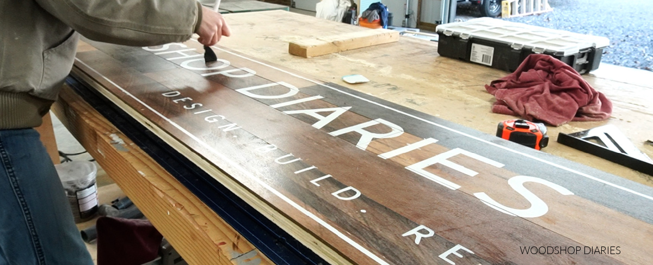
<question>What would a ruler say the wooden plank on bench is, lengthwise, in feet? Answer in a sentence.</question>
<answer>Tip to tip, the wooden plank on bench measures about 1.4ft.</answer>
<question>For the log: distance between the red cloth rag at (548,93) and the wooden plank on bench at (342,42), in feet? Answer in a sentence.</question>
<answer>In the real scene, the red cloth rag at (548,93) and the wooden plank on bench at (342,42) are separated by 3.1ft, point to point.</answer>
